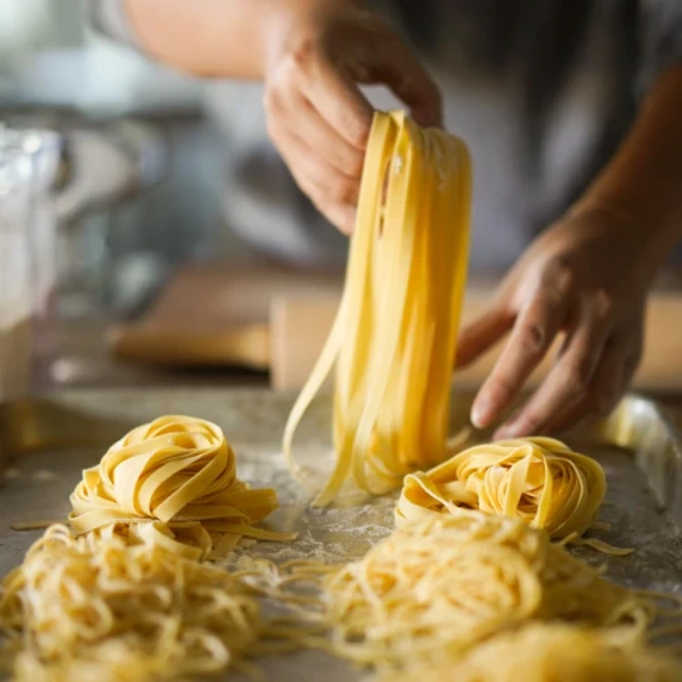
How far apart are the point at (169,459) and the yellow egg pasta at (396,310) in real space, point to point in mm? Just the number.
155
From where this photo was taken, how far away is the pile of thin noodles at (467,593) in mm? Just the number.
740
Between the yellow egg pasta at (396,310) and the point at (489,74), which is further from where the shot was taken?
point at (489,74)
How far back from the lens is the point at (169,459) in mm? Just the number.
850
